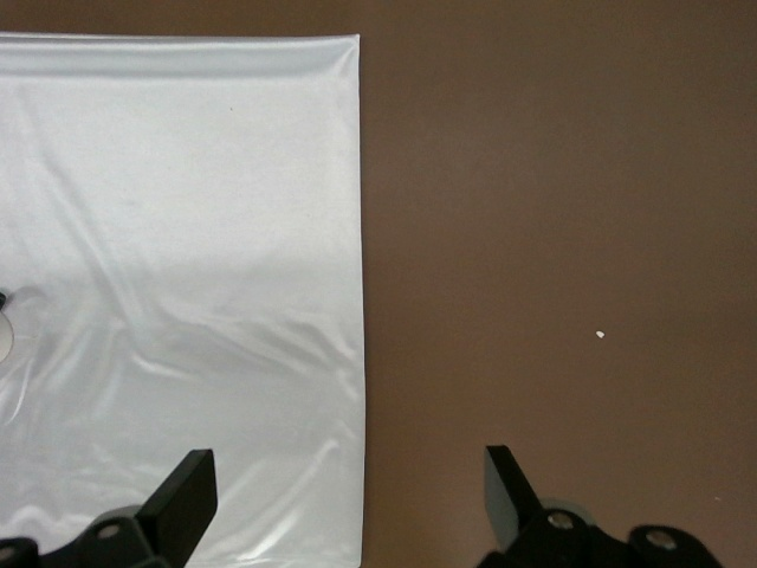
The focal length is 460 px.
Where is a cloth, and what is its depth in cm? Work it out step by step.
Pixel: (179, 237)
Edge pixels: (8, 300), (362, 300)
Size in the image = 362 - 8 = 354 px
Physical size ≈ 43.7 cm
Depth = focal length * physical size / size in the image = 460 * 43.7 / 354 = 56.8 cm
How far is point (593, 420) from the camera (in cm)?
59.9
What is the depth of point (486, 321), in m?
0.57
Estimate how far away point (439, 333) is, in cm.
57.6
